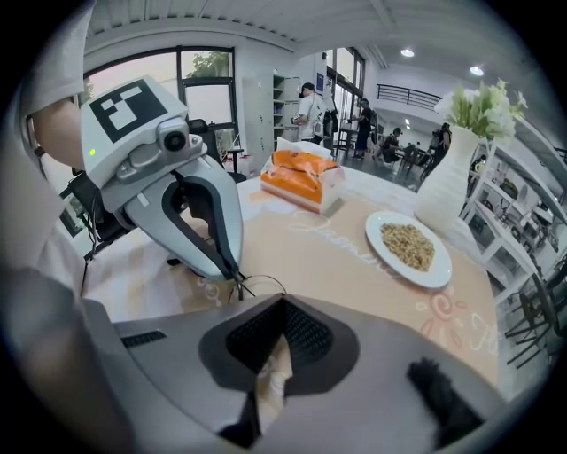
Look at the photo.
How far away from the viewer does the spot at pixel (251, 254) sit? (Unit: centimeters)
Looks like 15.7 centimeters.
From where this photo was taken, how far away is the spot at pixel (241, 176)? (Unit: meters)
I'd say 1.333 meters.
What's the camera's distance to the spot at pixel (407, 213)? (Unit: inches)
Depth: 9.2 inches.
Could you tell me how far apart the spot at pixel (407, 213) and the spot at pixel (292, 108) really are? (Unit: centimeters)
Somewhere around 252.3 centimeters.
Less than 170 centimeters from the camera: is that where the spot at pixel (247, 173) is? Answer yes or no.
No
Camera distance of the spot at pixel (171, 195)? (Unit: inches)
Close to 3.4 inches.
